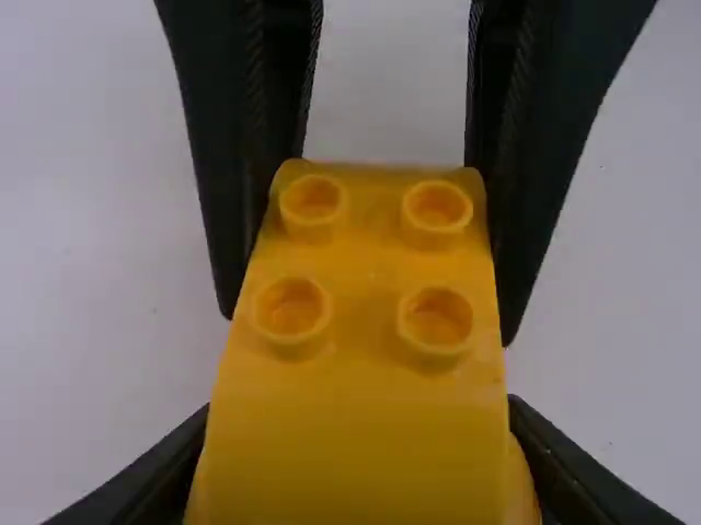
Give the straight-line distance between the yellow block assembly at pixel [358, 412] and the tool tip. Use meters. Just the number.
0.048
